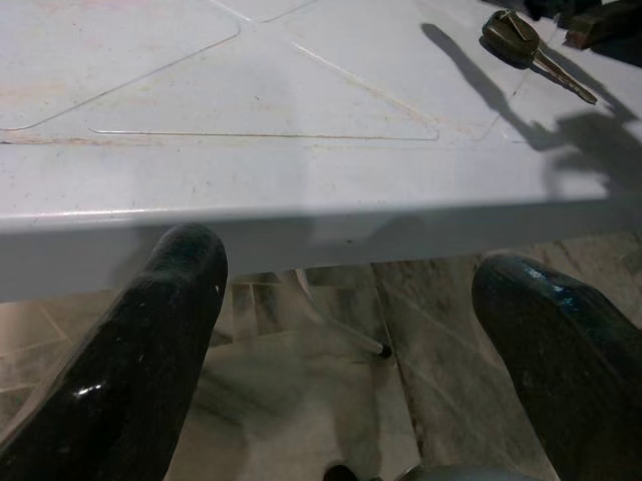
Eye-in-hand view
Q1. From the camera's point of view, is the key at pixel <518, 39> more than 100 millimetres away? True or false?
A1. true

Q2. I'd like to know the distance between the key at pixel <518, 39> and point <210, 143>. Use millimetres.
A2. 186 millimetres

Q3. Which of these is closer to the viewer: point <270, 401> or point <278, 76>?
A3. point <278, 76>

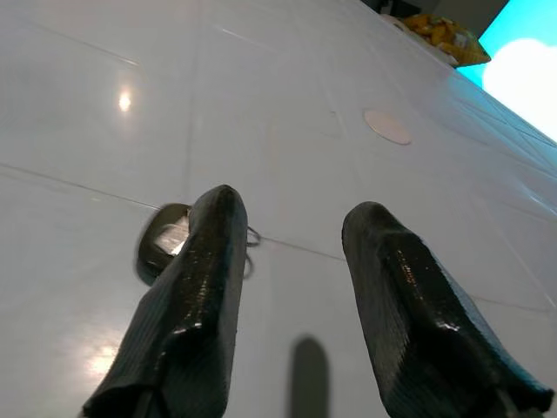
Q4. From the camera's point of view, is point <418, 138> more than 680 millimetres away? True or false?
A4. false

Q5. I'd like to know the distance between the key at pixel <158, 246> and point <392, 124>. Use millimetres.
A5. 250 millimetres

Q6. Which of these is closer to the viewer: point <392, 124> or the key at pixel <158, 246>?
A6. the key at pixel <158, 246>

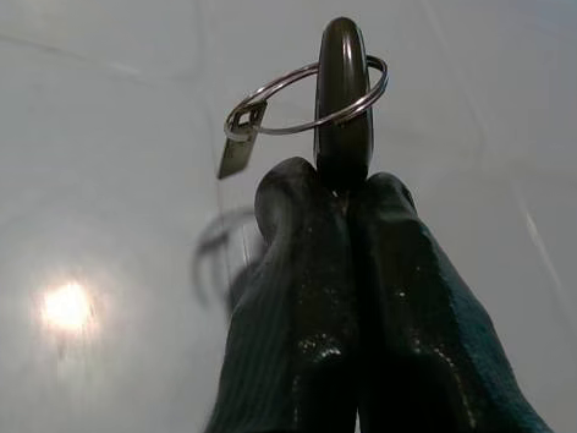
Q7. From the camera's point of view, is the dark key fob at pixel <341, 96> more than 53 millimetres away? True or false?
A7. true

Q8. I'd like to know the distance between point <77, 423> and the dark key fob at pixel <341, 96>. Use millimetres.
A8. 78 millimetres

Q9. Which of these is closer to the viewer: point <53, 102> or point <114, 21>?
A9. point <53, 102>

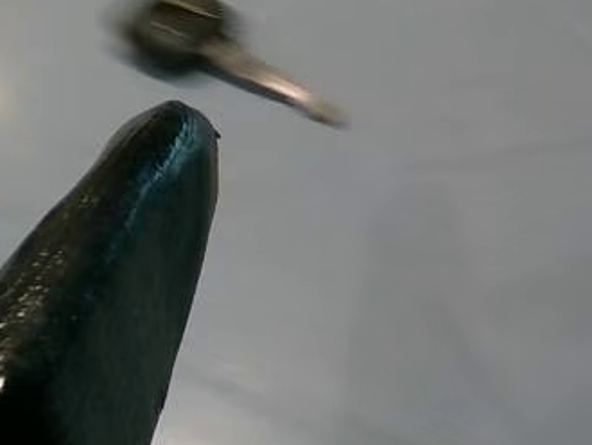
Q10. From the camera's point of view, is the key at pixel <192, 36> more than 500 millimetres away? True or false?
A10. false

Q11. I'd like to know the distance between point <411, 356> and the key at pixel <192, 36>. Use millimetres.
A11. 132 millimetres

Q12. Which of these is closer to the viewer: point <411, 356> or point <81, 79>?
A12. point <411, 356>

